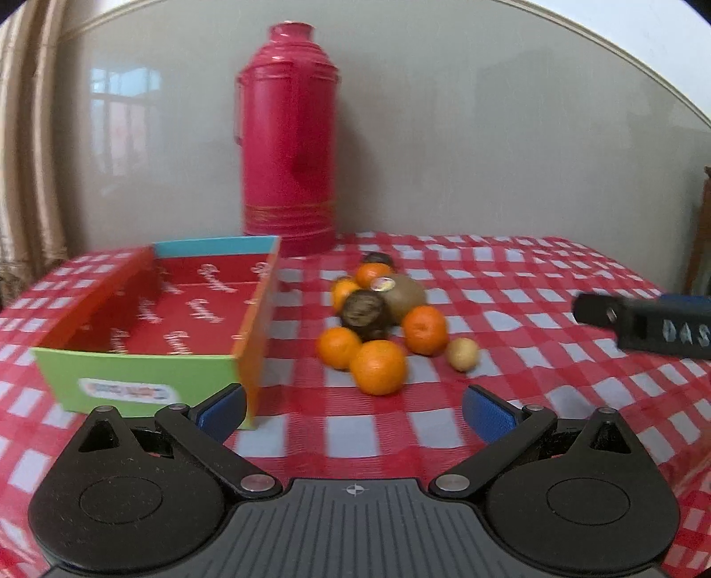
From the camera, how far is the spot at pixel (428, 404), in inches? 8.5
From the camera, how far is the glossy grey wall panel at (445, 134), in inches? 21.7
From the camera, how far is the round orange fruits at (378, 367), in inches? 8.4
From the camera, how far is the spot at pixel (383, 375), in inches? 8.4
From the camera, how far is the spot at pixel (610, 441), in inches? 2.7
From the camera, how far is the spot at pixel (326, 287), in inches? 15.1
